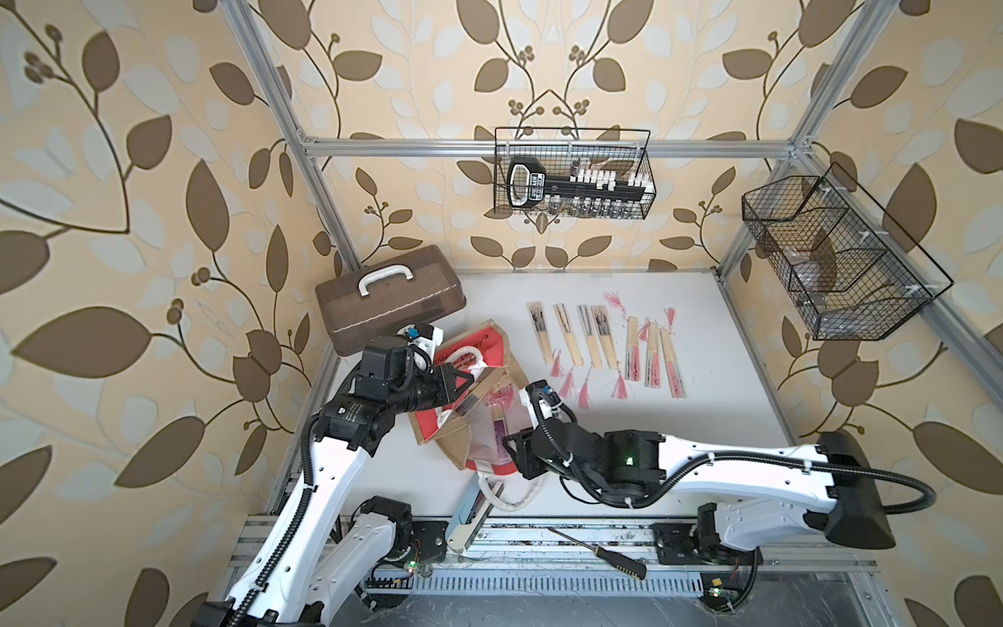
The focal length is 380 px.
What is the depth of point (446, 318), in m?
0.947
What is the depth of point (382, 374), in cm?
53.8
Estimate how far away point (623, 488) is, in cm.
48.3
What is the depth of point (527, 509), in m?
0.799
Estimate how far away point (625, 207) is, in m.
0.885
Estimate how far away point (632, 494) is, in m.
0.486
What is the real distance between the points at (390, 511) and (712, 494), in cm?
51.1
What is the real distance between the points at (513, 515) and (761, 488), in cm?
50.6
